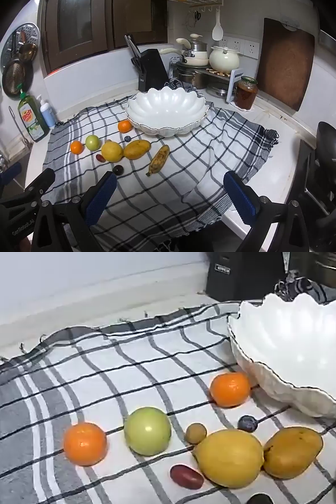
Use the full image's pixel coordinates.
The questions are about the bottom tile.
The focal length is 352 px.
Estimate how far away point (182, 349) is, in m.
0.539
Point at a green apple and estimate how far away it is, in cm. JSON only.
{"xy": [148, 431], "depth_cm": 34.4}
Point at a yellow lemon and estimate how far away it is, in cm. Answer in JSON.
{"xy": [228, 458], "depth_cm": 30.5}
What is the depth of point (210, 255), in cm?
71.4
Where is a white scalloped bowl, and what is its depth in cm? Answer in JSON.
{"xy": [327, 359], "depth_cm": 50.5}
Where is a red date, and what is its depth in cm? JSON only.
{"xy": [186, 476], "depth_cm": 32.7}
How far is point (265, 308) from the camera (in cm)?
52.2
